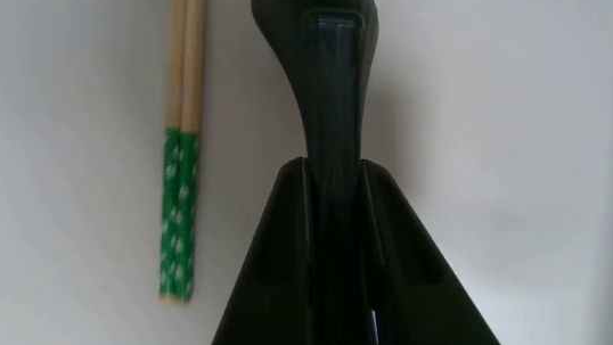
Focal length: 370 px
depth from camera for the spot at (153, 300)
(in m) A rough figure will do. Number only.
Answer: 0.16
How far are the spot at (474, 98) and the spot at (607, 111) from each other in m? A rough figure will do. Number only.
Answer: 0.06
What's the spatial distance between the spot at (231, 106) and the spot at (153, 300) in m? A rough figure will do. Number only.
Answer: 0.09
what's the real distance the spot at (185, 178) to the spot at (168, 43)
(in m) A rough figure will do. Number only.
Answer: 0.05
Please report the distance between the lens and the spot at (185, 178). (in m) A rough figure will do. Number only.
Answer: 0.15
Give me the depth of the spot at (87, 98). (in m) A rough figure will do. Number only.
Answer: 0.15
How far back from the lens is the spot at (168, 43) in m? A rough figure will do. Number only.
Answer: 0.15
